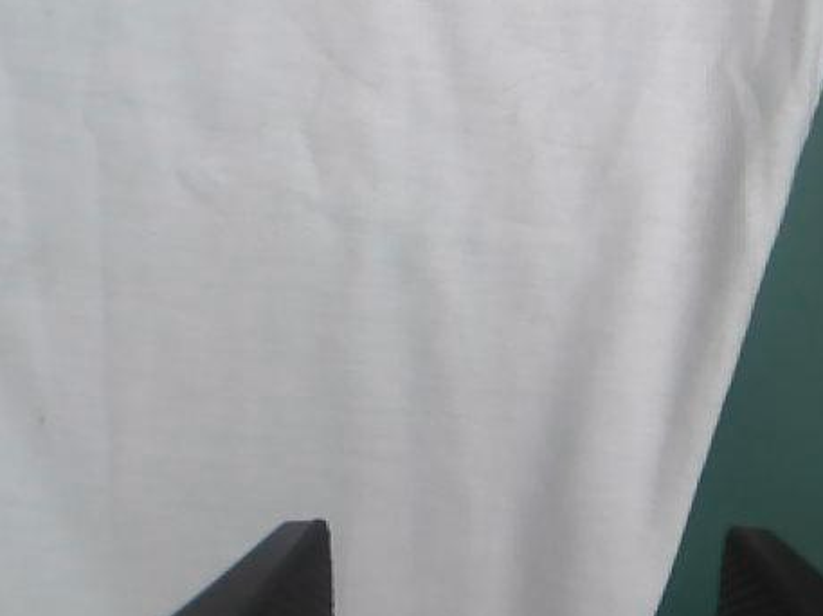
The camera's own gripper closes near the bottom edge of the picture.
- Is the T-shirt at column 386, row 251 on the gripper's right or left side?
- Left
- How big a vertical shift, in the gripper's frame, aims the gripper at the T-shirt (m)?
- Up by 0.024 metres
- Range to the T-shirt (m)?
- Roughly 0.201 metres
